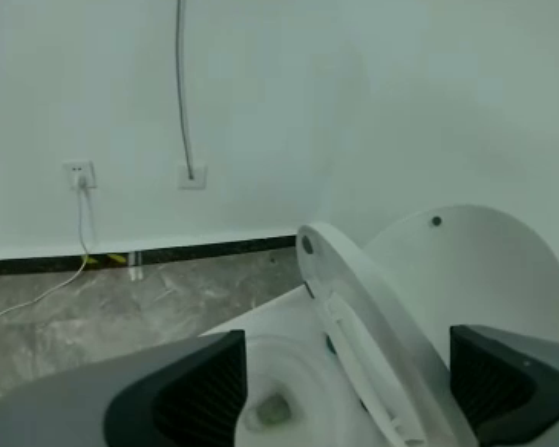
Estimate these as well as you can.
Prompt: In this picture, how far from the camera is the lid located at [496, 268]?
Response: 227 millimetres

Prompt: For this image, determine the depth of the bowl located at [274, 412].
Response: 533 millimetres

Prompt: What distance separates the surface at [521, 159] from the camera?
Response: 346 millimetres

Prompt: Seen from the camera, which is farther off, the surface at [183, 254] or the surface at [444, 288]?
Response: The surface at [183, 254]

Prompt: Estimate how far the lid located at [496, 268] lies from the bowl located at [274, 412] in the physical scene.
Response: 632 millimetres

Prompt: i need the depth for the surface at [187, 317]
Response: 849 millimetres

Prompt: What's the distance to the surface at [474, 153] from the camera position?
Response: 464 millimetres

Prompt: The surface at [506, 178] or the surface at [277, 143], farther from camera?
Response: The surface at [277, 143]

